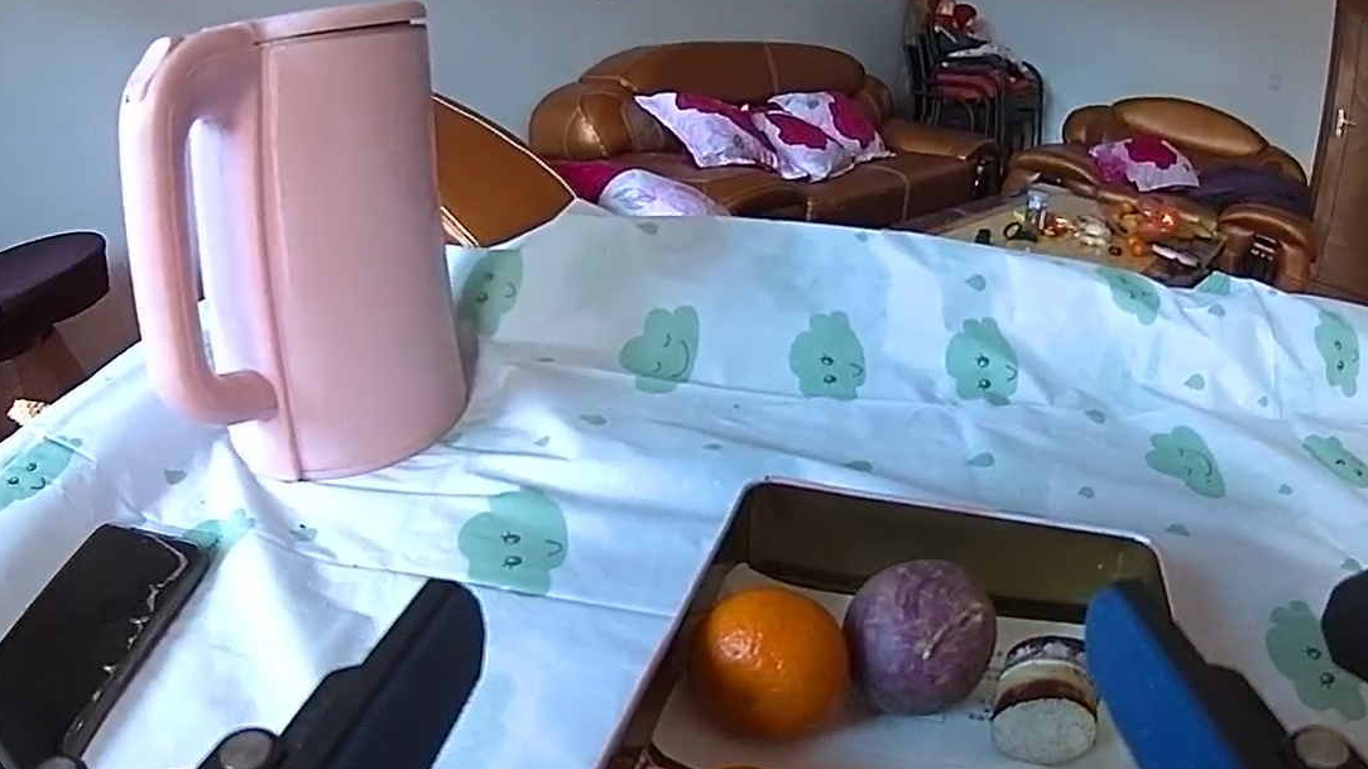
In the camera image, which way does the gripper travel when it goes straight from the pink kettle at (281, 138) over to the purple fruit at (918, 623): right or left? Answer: right
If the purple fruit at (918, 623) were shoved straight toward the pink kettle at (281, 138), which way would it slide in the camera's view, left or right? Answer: left
